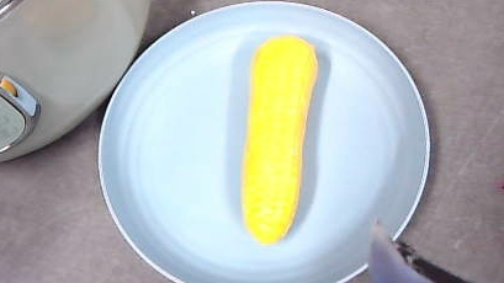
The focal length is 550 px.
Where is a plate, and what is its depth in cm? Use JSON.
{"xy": [171, 133], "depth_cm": 37.7}
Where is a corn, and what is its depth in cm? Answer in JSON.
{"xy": [279, 137], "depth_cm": 32.3}
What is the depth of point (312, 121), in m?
0.36
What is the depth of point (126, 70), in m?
0.38
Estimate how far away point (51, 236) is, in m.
0.37
